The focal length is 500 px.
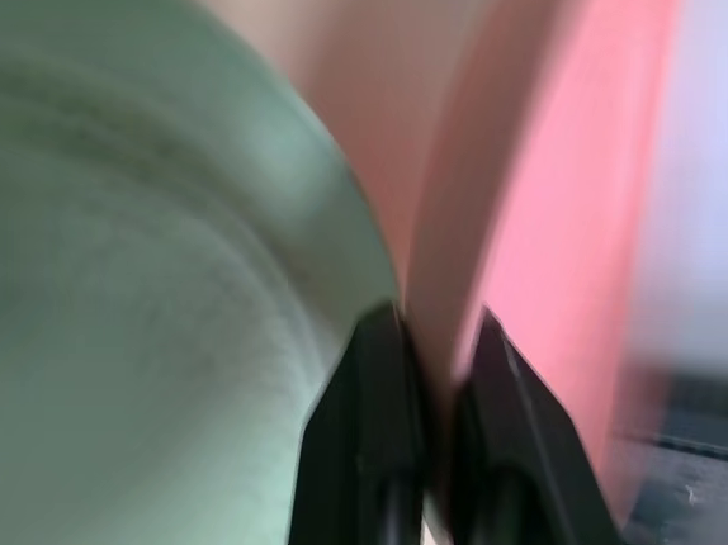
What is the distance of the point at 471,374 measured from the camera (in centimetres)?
6.6

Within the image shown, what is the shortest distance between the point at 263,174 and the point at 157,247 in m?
0.029

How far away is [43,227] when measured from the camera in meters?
0.098

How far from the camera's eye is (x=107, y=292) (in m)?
0.106

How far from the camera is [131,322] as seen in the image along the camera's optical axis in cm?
10.9

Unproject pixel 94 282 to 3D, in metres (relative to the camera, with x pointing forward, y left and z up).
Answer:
(0.104, 0.057, -0.002)

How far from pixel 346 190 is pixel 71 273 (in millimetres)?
63

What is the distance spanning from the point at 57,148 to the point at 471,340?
0.089 meters

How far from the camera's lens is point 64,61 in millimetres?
93

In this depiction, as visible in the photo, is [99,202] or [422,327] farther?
[99,202]

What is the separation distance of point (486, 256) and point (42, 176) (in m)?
0.089

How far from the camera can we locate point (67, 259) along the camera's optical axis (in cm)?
10.1

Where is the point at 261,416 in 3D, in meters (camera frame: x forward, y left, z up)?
(0.126, 0.026, -0.036)

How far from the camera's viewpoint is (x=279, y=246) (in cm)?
11.9

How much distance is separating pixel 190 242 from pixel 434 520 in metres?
0.079

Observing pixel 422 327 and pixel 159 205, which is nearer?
pixel 422 327

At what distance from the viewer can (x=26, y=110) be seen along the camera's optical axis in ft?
0.309

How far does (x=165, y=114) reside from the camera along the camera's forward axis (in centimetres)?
10.4

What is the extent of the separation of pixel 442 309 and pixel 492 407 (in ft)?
0.047

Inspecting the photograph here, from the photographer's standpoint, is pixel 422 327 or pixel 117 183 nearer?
pixel 422 327

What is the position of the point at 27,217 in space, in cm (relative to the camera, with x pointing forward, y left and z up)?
(9.6, 6.6, 1.1)
